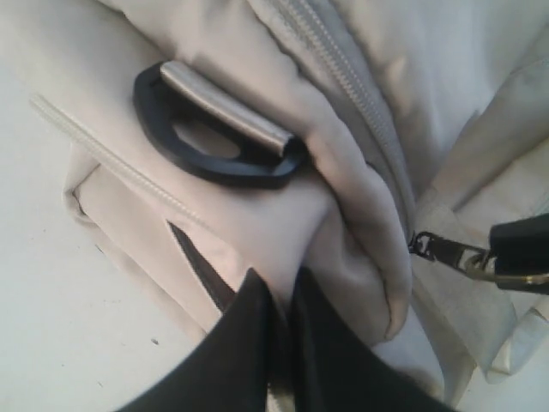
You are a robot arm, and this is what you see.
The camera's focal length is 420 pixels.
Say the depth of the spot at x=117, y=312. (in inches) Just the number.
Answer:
11.2
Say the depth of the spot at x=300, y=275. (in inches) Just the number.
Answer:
4.4
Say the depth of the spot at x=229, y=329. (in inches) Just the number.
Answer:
3.3
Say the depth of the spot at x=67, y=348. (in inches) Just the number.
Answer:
10.8
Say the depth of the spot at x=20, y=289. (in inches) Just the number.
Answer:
11.0
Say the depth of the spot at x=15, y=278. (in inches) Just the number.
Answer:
11.0
